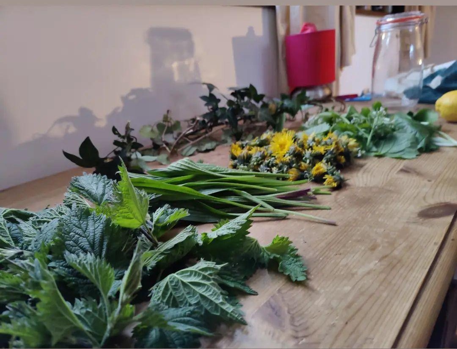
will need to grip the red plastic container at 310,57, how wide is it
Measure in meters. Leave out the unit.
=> 0.133
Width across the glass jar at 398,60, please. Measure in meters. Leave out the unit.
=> 0.109
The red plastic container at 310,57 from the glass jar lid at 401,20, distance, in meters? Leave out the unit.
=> 0.197
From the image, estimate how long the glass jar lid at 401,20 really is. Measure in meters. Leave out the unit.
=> 0.105
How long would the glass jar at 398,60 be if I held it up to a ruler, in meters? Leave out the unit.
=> 0.208
